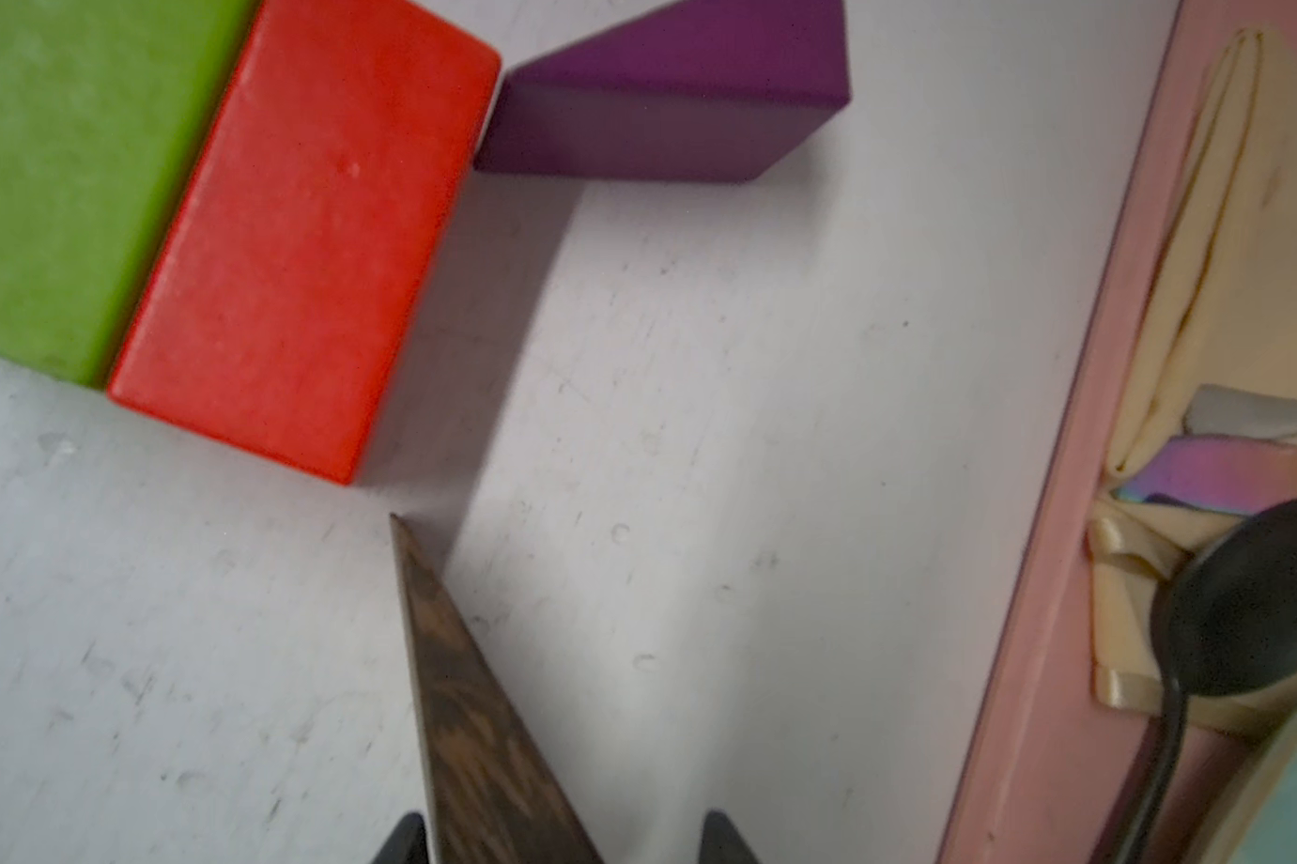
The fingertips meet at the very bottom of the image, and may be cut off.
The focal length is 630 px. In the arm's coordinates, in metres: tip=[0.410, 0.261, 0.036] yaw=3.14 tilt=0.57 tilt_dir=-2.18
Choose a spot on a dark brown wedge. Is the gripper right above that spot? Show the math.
Dark brown wedge: pixel (487, 785)
Going straight down, the gripper lands at: (570, 846)
Error right in the image ≈ -0.014 m
Error up in the image ≈ 0.012 m
Image right, in the arm's axes = (cos(yaw), sin(yaw)) = (cos(3.14), sin(3.14)) = (-1.000, 0.002)
Image up, in the arm's axes = (-sin(yaw), cos(yaw)) = (-0.002, -1.000)
Move = error right · image right + error up · image up = -0.014 · (-1.000, 0.002) + 0.012 · (-0.002, -1.000) = (0.014, -0.012) m
New position = tip + move = (0.410, 0.261) + (0.014, -0.012) = (0.424, 0.249) m
Distance to move = √(0.014² + (-0.012)²) = 0.018 m
Lined up (within 0.02 m)? 0.018 < 0.02, so yes
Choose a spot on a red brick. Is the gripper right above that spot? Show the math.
Red brick: pixel (304, 212)
Going straight down, the gripper lands at: (570, 846)
Error right in the image ≈ -0.037 m
Error up in the image ≈ 0.082 m
Image right, in the arm's axes = (cos(yaw), sin(yaw)) = (cos(3.14), sin(3.14)) = (-1.000, 0.002)
Image up, in the arm's axes = (-sin(yaw), cos(yaw)) = (-0.002, -1.000)
Move = error right · image right + error up · image up = -0.037 · (-1.000, 0.002) + 0.082 · (-0.002, -1.000) = (0.037, -0.082) m
New position = tip + move = (0.410, 0.261) + (0.037, -0.082) = (0.447, 0.179) m
Distance to move = √(0.037² + (-0.082)²) = 0.090 m
Lined up (within 0.02 m)? 0.090 ≥ 0.02, so no
